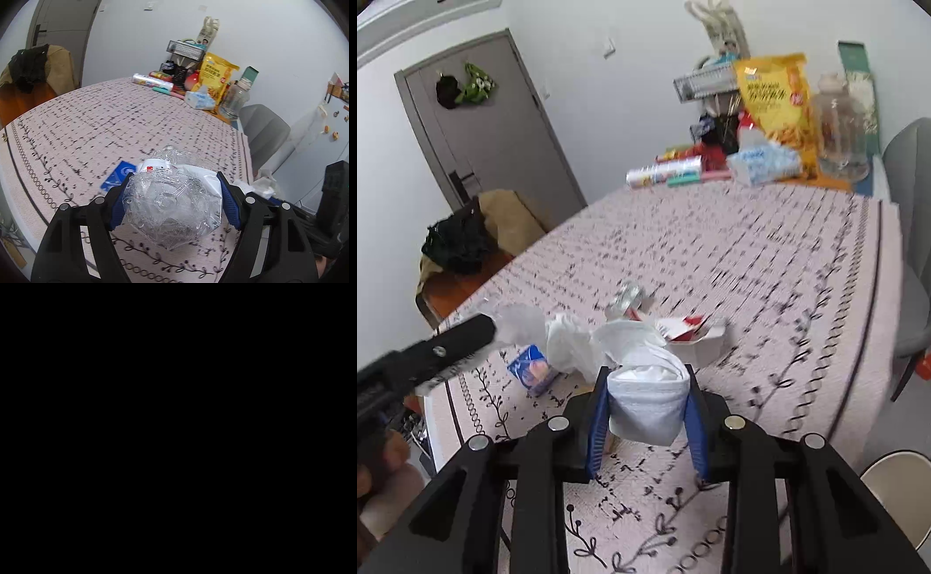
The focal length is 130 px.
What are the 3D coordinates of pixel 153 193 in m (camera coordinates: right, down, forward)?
(-0.015, 0.038, 0.089)

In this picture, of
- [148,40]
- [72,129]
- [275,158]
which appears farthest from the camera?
[275,158]

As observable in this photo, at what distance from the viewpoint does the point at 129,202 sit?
83 mm

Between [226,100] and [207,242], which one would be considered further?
[226,100]

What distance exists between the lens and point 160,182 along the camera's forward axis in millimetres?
96

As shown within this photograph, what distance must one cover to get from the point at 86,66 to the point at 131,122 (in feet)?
5.544

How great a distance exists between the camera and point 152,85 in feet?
1.969

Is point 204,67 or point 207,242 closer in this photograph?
point 207,242

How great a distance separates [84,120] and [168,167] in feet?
0.987

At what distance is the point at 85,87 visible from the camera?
42.2 cm

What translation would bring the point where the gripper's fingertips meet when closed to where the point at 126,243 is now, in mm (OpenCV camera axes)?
(-66, 109, 4)

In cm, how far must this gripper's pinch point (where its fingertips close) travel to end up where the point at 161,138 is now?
21.8

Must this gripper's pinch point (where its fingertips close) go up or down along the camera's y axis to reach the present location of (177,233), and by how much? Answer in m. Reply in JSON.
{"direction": "down", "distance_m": 0.030}

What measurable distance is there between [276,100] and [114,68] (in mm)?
1581

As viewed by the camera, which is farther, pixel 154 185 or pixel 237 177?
pixel 237 177

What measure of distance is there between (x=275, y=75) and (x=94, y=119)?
1.168 meters

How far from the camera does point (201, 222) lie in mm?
80

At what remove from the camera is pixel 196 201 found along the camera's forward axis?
0.088 m

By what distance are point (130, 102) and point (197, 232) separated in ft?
1.462

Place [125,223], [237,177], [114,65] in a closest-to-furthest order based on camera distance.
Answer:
1. [125,223]
2. [237,177]
3. [114,65]

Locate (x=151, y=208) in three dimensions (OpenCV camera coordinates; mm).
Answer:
(-15, 47, 81)

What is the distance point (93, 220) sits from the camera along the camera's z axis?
54 mm

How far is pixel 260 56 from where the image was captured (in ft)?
2.341

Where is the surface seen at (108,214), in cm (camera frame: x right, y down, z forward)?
(-3.9, 4.5, 6.4)

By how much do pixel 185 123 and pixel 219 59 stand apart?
19.22 inches

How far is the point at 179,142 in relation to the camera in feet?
1.171

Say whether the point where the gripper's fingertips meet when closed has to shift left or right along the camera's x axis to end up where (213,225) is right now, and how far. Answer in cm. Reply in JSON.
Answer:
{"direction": "right", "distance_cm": 2.8}
